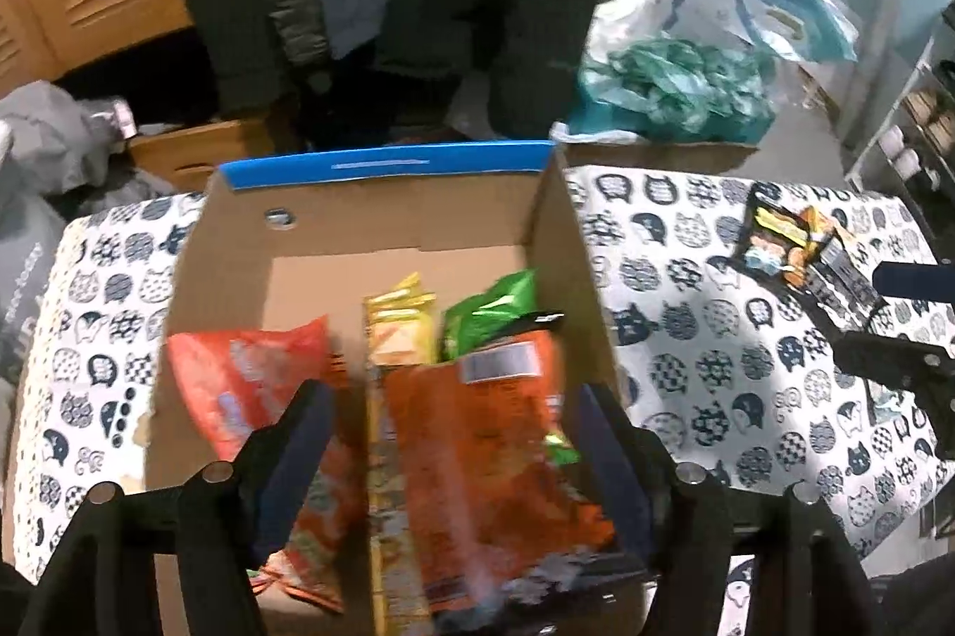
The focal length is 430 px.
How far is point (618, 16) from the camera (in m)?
0.508
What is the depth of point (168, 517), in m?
0.061
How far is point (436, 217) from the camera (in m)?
0.314
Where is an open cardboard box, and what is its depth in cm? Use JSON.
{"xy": [378, 235], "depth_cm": 33.0}
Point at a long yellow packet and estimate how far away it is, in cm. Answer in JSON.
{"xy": [389, 525], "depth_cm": 19.1}
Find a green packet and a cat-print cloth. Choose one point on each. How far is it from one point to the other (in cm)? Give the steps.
Green packet: pixel (491, 319), depth ≈ 25.4 cm
Cat-print cloth: pixel (688, 333), depth ≈ 30.8 cm
Gap in the image plane ≈ 16.8 cm
Depth gap = 30.8 - 25.4 = 5.4 cm
Distance = √(gap in the image plane² + depth gap²) = √(16.8² + 5.4²) = 17.6 cm
